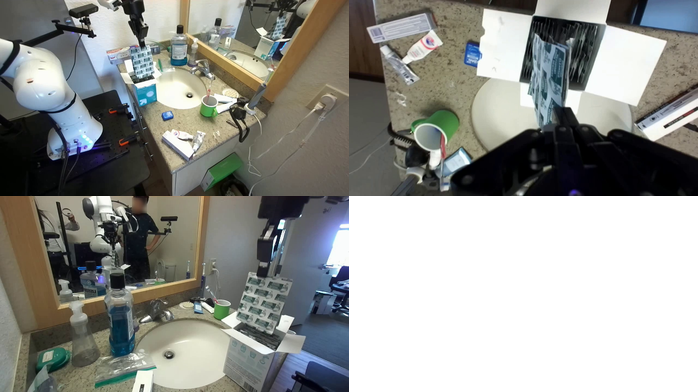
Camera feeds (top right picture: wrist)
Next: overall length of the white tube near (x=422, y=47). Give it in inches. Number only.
4.0
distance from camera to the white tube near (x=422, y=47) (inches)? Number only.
17.7
